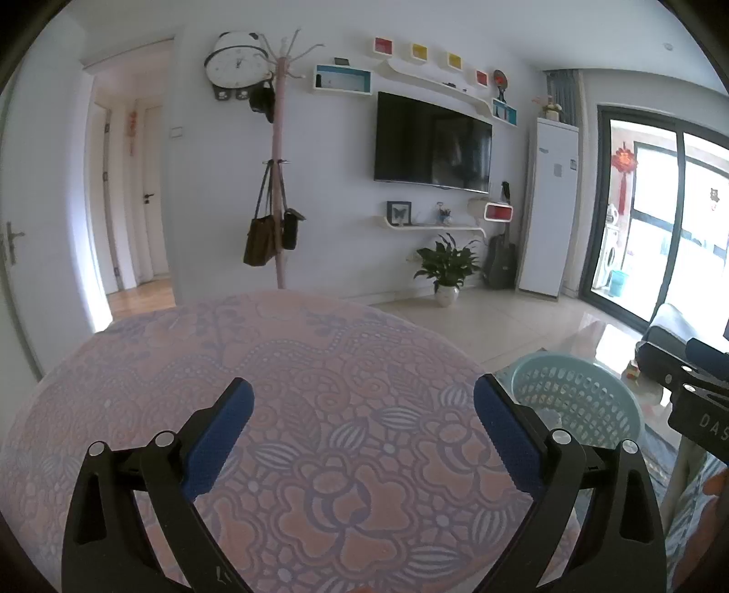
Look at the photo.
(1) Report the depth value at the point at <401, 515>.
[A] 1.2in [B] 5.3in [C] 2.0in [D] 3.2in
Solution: B
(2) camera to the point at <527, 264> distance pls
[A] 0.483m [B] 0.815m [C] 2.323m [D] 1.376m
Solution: C
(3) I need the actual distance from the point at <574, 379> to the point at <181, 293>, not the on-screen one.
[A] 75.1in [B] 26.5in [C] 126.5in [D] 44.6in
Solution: A
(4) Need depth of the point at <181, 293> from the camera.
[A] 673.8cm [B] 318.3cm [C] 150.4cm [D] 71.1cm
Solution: C
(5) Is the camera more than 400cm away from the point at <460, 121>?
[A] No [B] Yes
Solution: A
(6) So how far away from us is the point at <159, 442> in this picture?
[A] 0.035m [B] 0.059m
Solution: B
